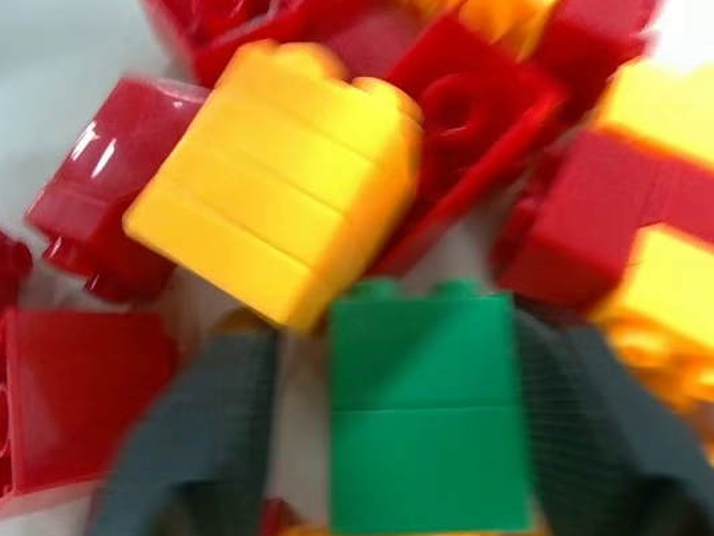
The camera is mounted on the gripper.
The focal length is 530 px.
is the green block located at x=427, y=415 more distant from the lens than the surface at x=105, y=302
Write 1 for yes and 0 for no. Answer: 0
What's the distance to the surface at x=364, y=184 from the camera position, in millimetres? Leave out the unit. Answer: 83
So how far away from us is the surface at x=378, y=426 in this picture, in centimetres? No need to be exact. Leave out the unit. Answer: 8
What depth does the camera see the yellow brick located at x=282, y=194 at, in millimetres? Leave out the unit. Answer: 83
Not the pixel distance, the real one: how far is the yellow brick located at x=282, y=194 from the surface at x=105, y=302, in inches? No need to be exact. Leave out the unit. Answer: 2
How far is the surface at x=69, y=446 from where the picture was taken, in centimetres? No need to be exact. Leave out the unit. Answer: 8
